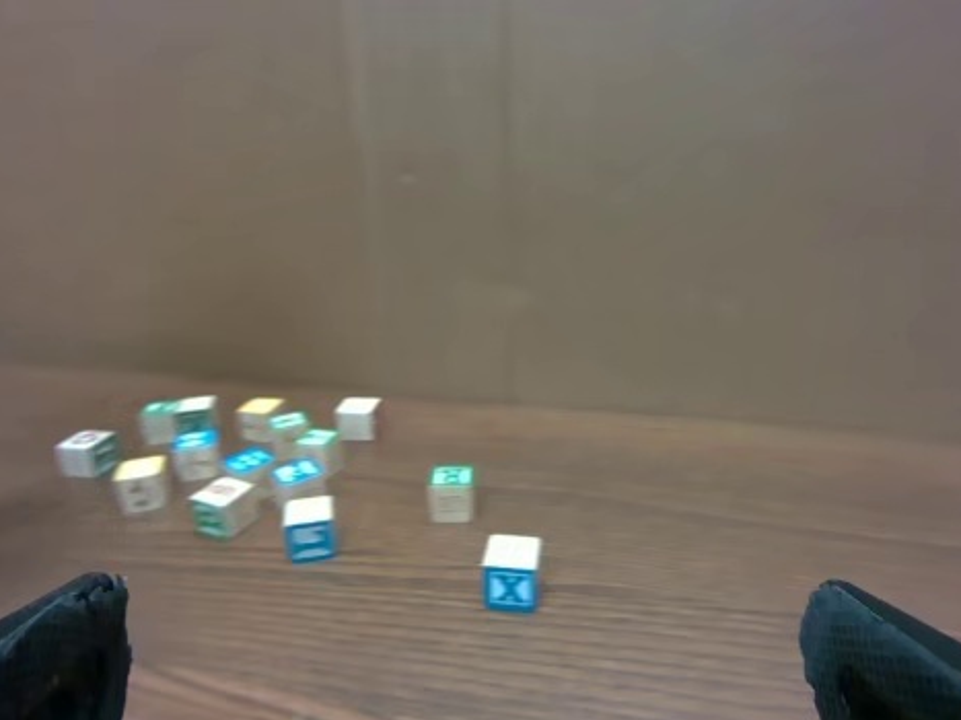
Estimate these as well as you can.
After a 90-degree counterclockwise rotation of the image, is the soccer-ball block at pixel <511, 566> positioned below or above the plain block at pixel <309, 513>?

above

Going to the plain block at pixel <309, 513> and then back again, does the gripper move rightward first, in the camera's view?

no

